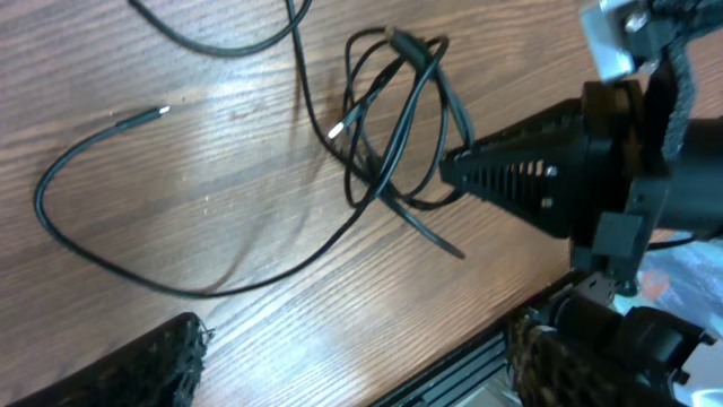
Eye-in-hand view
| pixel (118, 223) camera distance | 10.7 inches. |
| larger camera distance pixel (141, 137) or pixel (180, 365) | Pixel (141, 137). |
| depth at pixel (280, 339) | 13.8 inches. |
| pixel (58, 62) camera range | 9.4 inches. |
